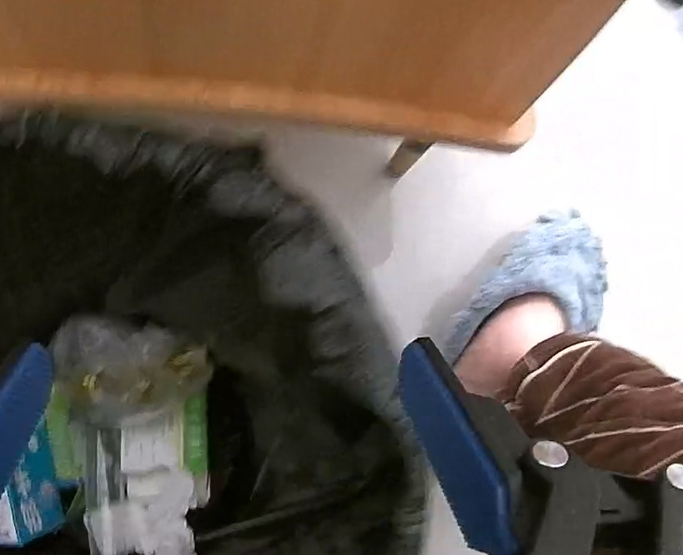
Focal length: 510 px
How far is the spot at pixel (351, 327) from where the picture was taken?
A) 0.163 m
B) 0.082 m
A
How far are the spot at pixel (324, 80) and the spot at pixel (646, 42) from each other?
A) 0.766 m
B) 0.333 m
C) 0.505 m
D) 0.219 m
A
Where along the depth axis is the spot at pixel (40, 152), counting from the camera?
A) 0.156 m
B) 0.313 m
A
